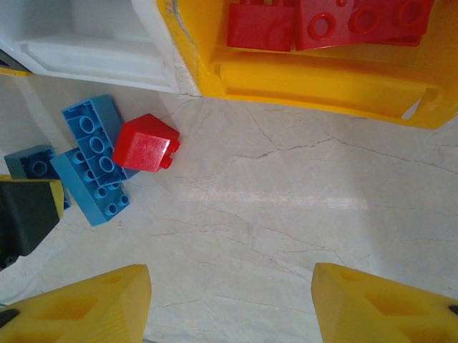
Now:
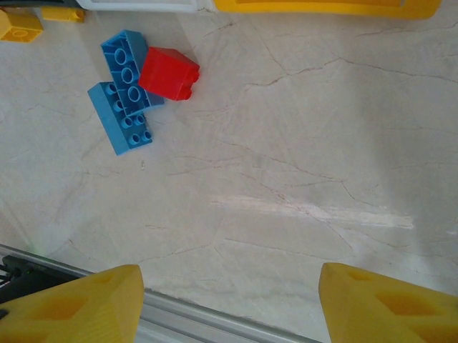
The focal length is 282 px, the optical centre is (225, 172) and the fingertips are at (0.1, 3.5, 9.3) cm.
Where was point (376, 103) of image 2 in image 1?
[370, 183]
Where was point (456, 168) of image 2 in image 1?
[444, 245]
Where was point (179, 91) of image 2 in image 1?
[159, 162]
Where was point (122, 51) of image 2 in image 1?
[87, 119]
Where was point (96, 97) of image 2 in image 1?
[62, 168]
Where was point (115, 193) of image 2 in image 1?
[90, 249]
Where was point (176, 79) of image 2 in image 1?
[156, 151]
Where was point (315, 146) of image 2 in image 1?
[307, 217]
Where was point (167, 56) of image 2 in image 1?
[145, 129]
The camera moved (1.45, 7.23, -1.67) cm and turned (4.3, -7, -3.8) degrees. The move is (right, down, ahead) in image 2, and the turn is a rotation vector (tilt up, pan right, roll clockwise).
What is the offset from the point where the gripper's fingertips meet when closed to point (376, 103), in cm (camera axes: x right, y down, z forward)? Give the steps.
Match in image 1: (370, 183)
Lens distortion: small
Without the rotation = (370, 183) rotated by (-4.3, 7, 3.8) degrees = (416, 218)
Disparity in y = 218 - 103 = 115 px
Pixels from centre = 218 - 172 = 46 px
Depth = (focal length * move down - pixels from centre * move ahead) / disparity = (282 * 7.23 - 46 * (-1.67)) / 115 = (2038.86 - (-76.82)) / 115 = 2115.68 / 115 = 18.4 cm
Right of the camera = (x - centre x) * depth / focal length = (376 - 225) * 18.4 / 282 = 9.9 cm
Down from the camera = (y - centre y) * depth / focal length = (103 - 172) * 18.4 / 282 = -4.5 cm
From the fingertips = (right, down, depth) - fingertips = (9.9, -4.5, 18.4) - (0.1, 3.5, 9.3) = (9.8, -8.0, 9.1) cm
Between the fingers? no
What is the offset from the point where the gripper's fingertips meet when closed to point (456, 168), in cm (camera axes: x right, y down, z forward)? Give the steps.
Match in image 1: (444, 245)
Lens distortion: small
Without the rotation = (444, 245) rotated by (-4.3, 7, 3.8) degrees = (505, 296)
Disparity in y = 296 - 168 = 128 px
Pixels from centre = 296 - 172 = 124 px
Depth = (focal length * move down - pixels from centre * move ahead) / disparity = (282 * 7.23 - 124 * (-1.67)) / 128 = (2038.86 - (-207.08)) / 128 = 2245.94 / 128 = 17.5 cm
Right of the camera: about 14.5 cm
Down from the camera: about -0.2 cm
From the fingertips = (right, down, depth) - fingertips = (14.5, -0.2, 17.5) - (0.1, 3.5, 9.3) = (14.4, -3.7, 8.2) cm
Between the fingers? no
